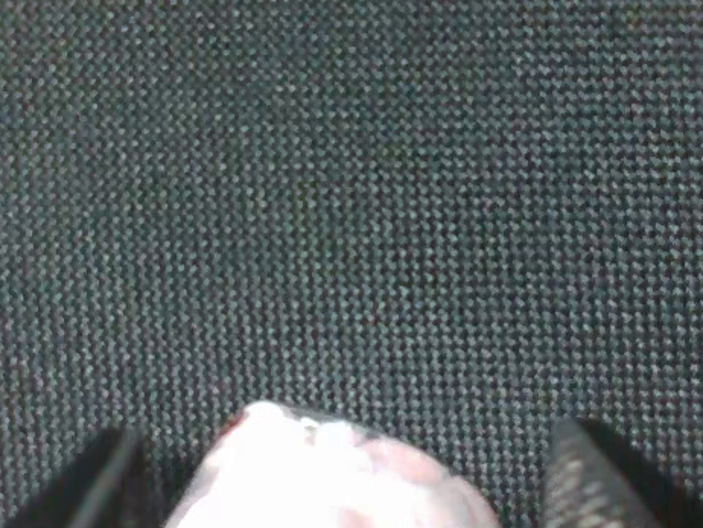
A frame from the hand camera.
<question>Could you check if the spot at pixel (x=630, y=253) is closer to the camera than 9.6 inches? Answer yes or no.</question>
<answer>Yes</answer>
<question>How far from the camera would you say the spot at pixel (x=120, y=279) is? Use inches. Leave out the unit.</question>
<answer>5.2</answer>
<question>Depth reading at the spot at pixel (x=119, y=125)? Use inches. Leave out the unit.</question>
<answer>5.1</answer>
